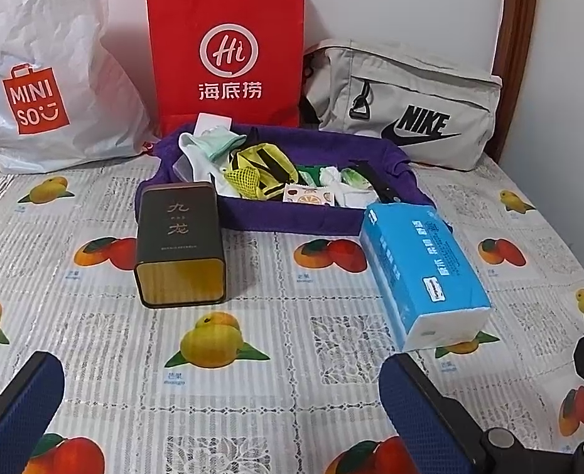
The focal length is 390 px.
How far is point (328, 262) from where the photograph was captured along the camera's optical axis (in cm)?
42.6

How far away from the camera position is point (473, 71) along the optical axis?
58.4 cm

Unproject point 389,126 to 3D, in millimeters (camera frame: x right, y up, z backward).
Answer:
(160, 175, -590)

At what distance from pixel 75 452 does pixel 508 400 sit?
383 mm

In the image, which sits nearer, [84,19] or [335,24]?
[84,19]

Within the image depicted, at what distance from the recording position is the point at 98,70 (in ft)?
1.41

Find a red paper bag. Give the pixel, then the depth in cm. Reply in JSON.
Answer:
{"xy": [225, 49], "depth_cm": 51.4}

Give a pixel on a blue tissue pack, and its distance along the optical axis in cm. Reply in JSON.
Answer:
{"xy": [422, 269], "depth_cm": 34.6}

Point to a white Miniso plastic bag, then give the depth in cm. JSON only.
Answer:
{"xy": [45, 74], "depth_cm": 38.7}

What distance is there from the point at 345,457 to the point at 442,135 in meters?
0.52

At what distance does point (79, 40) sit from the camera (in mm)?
388

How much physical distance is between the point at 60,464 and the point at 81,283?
0.20m

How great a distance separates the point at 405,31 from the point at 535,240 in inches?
17.92

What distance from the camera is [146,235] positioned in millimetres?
334

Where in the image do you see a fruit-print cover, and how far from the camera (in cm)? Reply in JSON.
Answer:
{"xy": [228, 469], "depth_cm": 24.1}

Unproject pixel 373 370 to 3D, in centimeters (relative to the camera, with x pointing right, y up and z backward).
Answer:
(7.5, -11.6, -32.2)

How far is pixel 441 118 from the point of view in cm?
58.6

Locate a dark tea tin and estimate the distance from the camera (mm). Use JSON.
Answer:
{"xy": [178, 237], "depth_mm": 334}

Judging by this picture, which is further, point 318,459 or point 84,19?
point 84,19

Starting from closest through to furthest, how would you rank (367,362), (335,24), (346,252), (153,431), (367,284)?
(153,431)
(367,362)
(367,284)
(346,252)
(335,24)

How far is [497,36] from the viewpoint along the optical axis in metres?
0.70

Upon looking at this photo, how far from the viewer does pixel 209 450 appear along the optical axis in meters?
0.25

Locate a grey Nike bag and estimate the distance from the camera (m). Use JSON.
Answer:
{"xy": [410, 106], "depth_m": 0.573}
